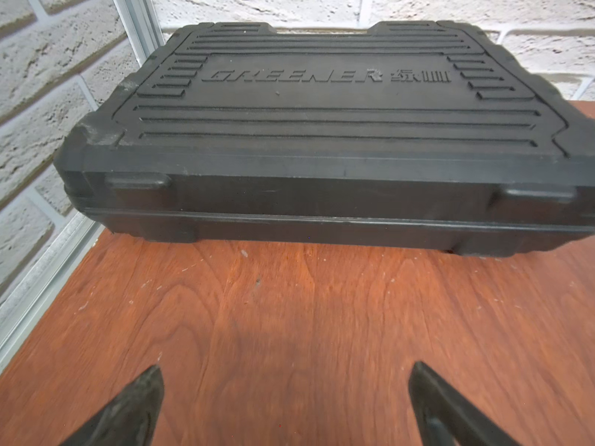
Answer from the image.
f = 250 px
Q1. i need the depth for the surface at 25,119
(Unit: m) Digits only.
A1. 0.219

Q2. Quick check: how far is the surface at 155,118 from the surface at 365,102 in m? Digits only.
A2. 0.151

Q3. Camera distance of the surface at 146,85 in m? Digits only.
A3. 0.205

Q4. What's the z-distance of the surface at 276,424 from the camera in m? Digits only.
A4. 0.131

